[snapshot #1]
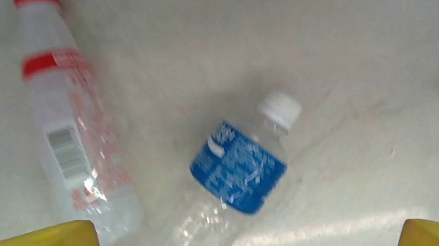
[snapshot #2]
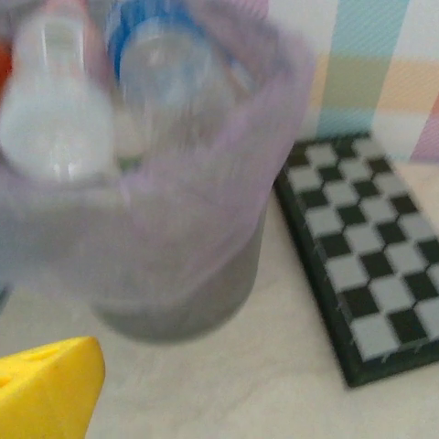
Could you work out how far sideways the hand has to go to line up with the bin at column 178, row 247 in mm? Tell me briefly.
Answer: Should be 54 mm left.
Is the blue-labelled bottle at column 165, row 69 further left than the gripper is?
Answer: Yes
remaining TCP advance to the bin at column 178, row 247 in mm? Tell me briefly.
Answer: The bin at column 178, row 247: 109 mm.
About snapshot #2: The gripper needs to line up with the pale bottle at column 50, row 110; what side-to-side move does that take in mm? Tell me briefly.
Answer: Around 111 mm left.
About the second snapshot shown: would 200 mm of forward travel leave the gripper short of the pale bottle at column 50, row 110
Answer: No
